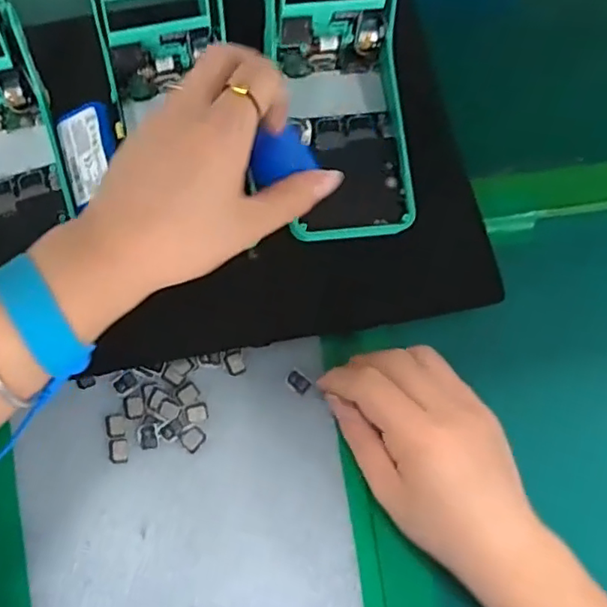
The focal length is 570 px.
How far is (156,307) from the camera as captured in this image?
0.36 metres

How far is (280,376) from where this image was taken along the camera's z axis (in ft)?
1.16

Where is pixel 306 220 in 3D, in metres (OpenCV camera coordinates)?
(-0.001, -0.048, 0.342)

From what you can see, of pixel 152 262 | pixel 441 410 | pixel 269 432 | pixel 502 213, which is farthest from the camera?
pixel 502 213

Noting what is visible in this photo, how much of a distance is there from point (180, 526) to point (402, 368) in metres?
0.16

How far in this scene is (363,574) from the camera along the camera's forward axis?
33.5 centimetres

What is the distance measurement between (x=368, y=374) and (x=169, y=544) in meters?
0.15

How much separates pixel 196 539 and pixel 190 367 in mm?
101

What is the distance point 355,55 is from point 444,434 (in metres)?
0.24

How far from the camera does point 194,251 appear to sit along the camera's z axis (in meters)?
0.27

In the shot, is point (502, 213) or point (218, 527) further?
point (502, 213)

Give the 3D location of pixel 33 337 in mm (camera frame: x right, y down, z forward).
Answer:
(-129, 16, 251)

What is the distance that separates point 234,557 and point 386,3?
0.34 metres

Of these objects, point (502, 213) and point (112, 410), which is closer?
point (112, 410)

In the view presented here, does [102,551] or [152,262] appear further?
[102,551]

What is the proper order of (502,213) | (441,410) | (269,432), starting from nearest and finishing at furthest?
(441,410) < (269,432) < (502,213)

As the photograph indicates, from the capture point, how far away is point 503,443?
32.0 centimetres

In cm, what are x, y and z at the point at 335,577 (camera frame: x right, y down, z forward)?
(1.5, 15.8, 33.3)

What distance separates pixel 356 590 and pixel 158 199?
245 mm

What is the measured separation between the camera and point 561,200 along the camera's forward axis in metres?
0.41

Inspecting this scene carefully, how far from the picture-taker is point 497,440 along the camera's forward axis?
1.029ft

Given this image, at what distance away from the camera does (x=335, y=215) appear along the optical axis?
1.139 feet

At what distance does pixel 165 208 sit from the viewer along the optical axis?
0.841 ft
